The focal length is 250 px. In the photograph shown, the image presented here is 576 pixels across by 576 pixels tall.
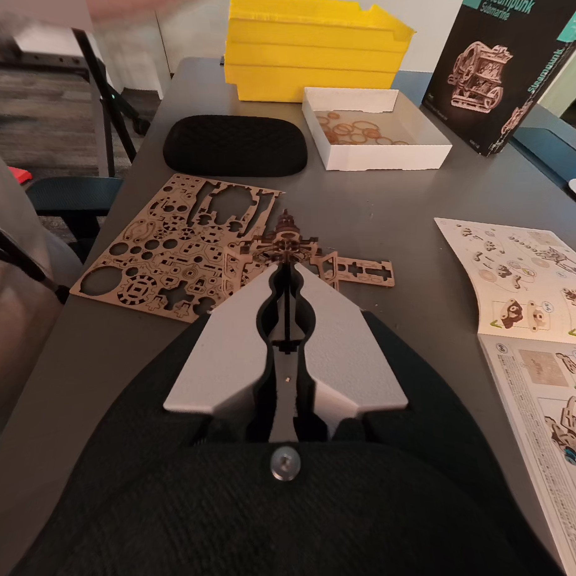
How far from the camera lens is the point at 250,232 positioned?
0.26 m

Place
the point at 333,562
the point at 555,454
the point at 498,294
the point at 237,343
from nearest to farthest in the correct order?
the point at 333,562 → the point at 237,343 → the point at 555,454 → the point at 498,294

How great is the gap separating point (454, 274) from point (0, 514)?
1.176 feet

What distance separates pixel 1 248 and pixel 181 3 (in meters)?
2.77

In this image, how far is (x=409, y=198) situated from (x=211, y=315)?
12.17 inches

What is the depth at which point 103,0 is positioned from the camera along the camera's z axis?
0.20 metres

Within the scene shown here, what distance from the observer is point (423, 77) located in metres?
0.58

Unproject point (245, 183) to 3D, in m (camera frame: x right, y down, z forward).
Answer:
(-0.052, -0.126, 0.307)

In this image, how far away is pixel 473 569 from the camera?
0.125 ft

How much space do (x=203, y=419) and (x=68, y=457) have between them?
0.15 metres

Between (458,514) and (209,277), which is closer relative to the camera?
(458,514)

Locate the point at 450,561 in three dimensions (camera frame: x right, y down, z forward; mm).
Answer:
(25, 42, 39)

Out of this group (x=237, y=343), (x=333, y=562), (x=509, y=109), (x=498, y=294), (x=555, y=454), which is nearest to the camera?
(x=333, y=562)

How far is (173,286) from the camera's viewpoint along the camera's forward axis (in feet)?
0.70

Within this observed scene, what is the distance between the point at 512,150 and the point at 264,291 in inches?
20.90

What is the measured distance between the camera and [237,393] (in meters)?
0.07

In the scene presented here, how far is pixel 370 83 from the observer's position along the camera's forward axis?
1.426 feet

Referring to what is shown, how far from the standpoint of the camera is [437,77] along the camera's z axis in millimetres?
446

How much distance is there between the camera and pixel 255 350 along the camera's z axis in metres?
0.08

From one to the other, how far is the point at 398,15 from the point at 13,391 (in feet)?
10.63

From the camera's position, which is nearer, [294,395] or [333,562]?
[333,562]

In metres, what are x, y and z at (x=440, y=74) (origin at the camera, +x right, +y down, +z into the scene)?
(0.265, -0.373, 0.441)

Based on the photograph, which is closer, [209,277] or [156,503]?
[156,503]
